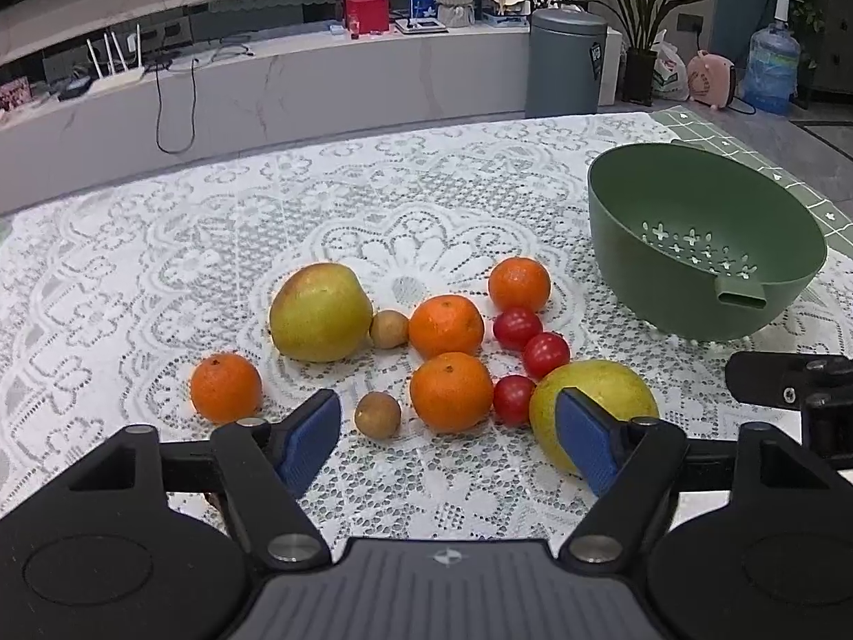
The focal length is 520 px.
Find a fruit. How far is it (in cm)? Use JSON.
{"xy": [319, 317], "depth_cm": 30.0}
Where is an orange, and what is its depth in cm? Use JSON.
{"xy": [449, 386], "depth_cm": 27.3}
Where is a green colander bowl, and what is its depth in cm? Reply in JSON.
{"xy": [702, 243], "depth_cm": 43.4}
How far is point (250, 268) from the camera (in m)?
0.410
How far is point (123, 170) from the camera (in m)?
1.428
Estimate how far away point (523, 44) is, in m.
1.636
